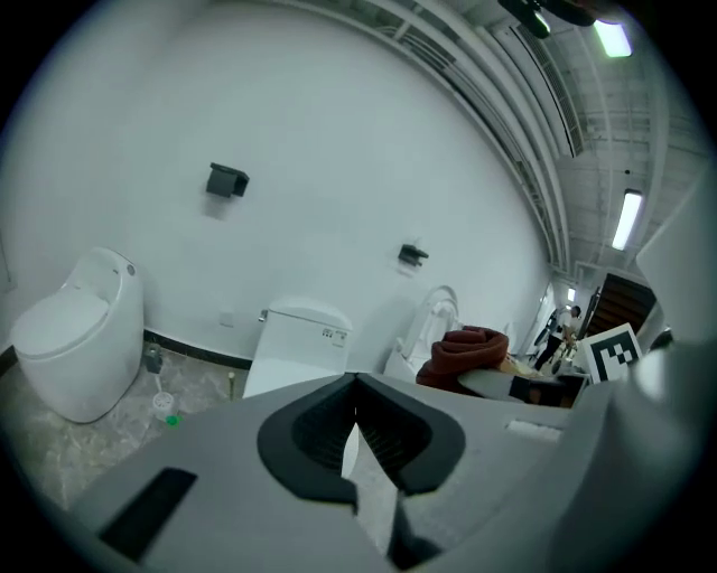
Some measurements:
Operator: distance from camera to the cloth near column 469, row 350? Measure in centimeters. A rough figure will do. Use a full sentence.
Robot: The z-distance from the camera to the cloth near column 469, row 350 is 14 centimeters.
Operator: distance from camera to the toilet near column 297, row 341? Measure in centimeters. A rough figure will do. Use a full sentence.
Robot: The z-distance from the camera to the toilet near column 297, row 341 is 66 centimeters.
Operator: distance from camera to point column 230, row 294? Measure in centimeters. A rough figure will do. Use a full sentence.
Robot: The z-distance from the camera to point column 230, row 294 is 80 centimeters.
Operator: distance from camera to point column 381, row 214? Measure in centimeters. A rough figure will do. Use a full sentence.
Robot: The z-distance from the camera to point column 381, row 214 is 98 centimeters.
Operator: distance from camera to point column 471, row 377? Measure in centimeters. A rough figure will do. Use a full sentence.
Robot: The z-distance from the camera to point column 471, row 377 is 14 centimeters.
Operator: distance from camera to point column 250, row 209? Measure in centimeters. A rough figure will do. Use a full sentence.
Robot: The z-distance from the camera to point column 250, row 209 is 73 centimeters.
